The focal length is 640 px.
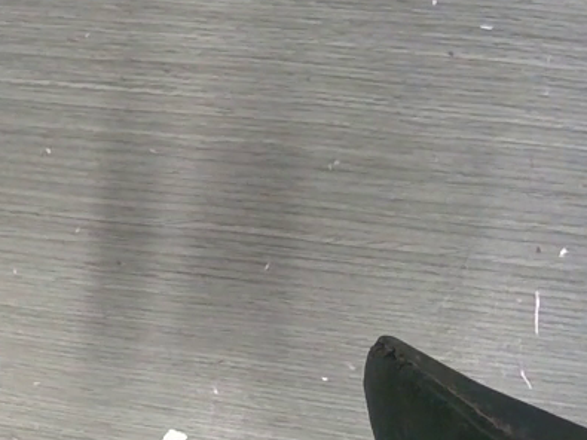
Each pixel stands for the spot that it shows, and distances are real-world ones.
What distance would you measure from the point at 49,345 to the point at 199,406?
0.226 feet

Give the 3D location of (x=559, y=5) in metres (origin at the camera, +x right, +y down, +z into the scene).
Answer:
(0.098, -0.080, 0.266)

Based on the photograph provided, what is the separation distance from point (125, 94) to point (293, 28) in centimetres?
7.2

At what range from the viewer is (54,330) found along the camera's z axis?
0.258 meters

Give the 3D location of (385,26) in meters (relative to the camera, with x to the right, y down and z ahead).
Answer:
(0.034, -0.074, 0.264)

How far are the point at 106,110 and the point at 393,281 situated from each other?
135mm

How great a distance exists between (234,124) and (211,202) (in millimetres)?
33

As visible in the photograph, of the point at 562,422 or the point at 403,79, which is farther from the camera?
the point at 403,79

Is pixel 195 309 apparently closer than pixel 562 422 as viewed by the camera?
No

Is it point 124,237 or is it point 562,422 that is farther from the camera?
point 124,237

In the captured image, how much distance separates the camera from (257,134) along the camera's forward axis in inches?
10.31

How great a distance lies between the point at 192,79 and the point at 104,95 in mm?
37

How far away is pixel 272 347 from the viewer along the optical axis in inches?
10.30

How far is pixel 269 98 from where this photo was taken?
0.860 ft

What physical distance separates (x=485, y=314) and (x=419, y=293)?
0.086 ft

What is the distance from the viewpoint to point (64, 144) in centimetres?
25.9

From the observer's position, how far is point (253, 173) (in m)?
0.262

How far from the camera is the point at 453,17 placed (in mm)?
265

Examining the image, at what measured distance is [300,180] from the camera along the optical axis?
262 mm

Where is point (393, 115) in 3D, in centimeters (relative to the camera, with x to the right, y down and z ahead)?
(3.7, -4.0, 26.4)

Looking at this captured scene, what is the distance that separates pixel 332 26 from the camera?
0.864 ft
